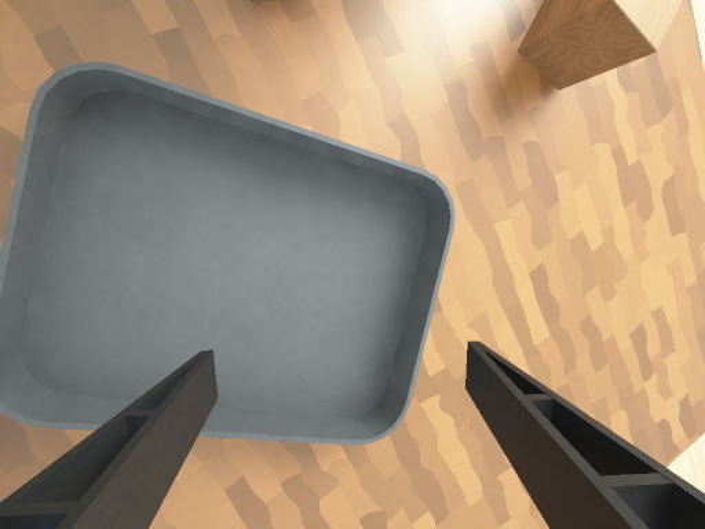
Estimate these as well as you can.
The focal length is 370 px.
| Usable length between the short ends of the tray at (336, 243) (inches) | 6.8 |
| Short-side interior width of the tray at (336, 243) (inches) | 5.3 |
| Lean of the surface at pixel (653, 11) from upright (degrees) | 90 |
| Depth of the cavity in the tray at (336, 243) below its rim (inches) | 0.9 |
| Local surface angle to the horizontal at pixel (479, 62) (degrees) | 0 |
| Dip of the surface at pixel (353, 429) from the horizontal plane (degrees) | 90 |
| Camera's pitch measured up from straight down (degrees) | 19 |
